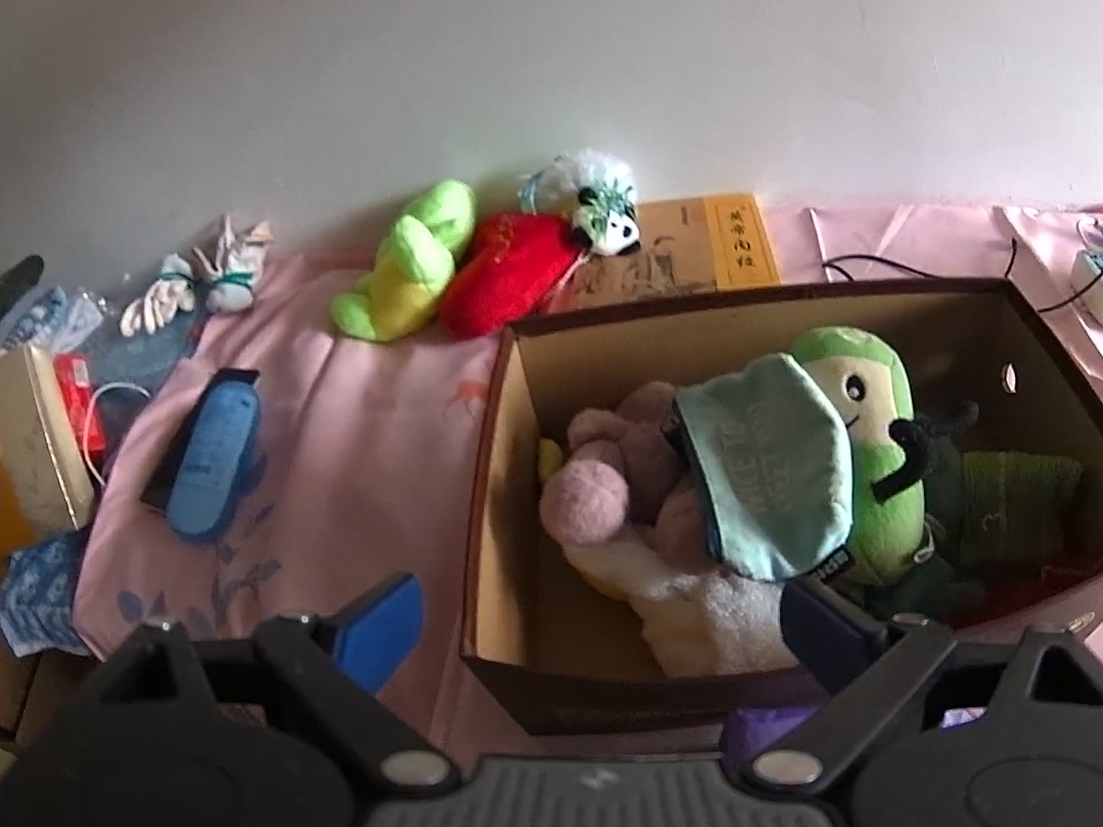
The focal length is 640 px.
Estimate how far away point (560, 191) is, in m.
0.564
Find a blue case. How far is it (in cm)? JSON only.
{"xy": [203, 499], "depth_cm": 43.2}
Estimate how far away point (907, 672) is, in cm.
7.9
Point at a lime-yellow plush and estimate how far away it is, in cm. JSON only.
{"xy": [393, 302], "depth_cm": 53.5}
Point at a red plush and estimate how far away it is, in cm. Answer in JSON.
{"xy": [520, 256], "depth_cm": 53.2}
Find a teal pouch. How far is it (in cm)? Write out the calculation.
Location: (766, 441)
Endpoints: (698, 486), (849, 450)
Size in pixels = √((849 - 698)² + (486 - 450)²) = 155 px
Actual size ≈ 6.7 cm
Depth = focal length · actual size / size in pixels = 640 · 6.7 / 155 = 27.7 cm
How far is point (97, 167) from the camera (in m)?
0.571
